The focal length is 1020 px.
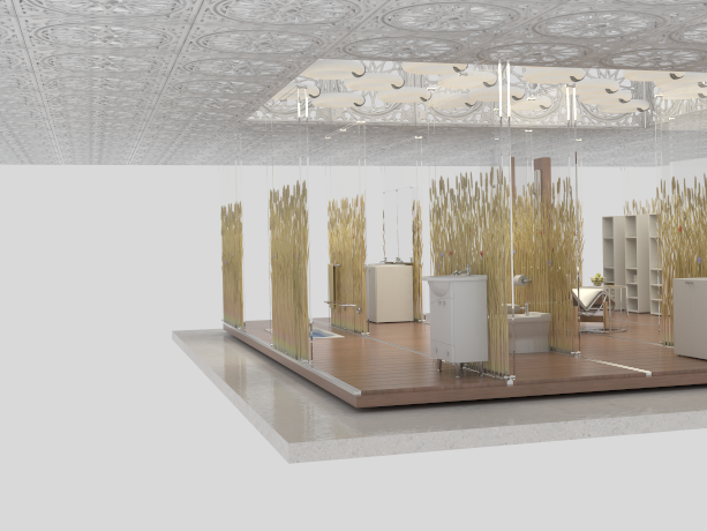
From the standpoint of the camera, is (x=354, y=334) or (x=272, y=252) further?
(x=354, y=334)

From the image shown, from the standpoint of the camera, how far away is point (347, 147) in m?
12.9

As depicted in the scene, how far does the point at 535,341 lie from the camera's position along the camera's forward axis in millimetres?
10146

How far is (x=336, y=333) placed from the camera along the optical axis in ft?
42.6

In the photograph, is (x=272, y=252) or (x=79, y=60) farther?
(x=272, y=252)

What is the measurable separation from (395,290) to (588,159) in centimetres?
849

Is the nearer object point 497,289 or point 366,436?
point 366,436

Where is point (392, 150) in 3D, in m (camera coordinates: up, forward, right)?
(1.72, 15.31, 0.59)

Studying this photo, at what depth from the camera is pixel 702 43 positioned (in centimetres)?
868

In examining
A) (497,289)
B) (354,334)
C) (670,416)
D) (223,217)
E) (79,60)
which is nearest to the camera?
(670,416)

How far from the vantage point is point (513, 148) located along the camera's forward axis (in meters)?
10.9

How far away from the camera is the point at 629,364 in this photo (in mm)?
8975

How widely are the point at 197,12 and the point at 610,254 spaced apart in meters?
10.2

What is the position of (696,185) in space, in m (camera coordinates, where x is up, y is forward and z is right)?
(0.78, 9.74, 3.32)

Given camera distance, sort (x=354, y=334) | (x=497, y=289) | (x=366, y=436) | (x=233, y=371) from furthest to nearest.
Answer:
(x=354, y=334)
(x=233, y=371)
(x=497, y=289)
(x=366, y=436)

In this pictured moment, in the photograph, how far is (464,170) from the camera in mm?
8847

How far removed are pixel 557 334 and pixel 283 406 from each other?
124 inches

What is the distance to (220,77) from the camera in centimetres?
1022

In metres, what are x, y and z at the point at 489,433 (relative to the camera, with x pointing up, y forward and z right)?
(-1.16, 7.02, 0.94)

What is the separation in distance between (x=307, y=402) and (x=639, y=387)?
8.97 feet

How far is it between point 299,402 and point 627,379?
106 inches

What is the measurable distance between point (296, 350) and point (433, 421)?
2.79 meters

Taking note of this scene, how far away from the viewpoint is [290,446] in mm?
6675
